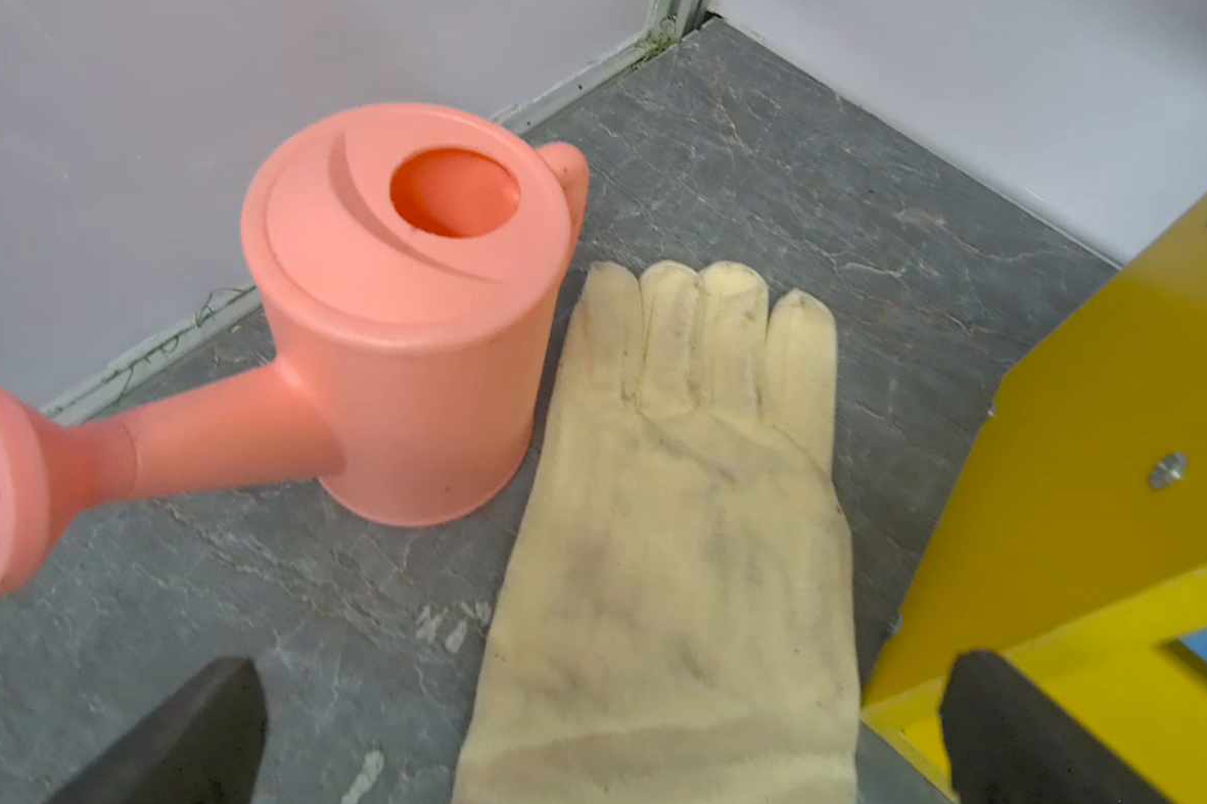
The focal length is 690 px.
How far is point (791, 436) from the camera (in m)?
0.32
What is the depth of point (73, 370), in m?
0.31
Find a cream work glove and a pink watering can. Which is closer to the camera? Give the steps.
Cream work glove: at (661, 736), depth ≈ 23.8 cm
Pink watering can: at (388, 395), depth ≈ 19.9 cm
Comparison: 19.9 < 23.8
Answer: pink watering can
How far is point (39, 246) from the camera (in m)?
0.27
